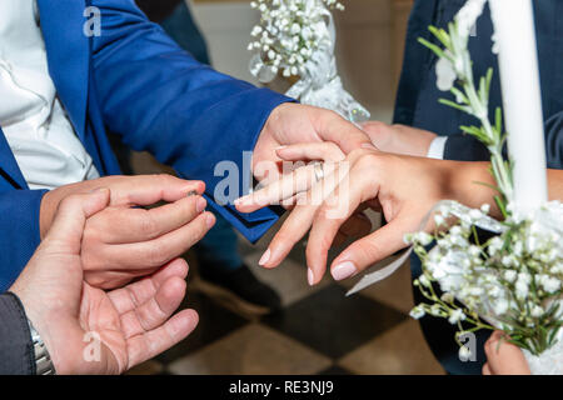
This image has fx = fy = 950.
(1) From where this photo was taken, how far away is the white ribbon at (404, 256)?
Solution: It's 710 millimetres away.
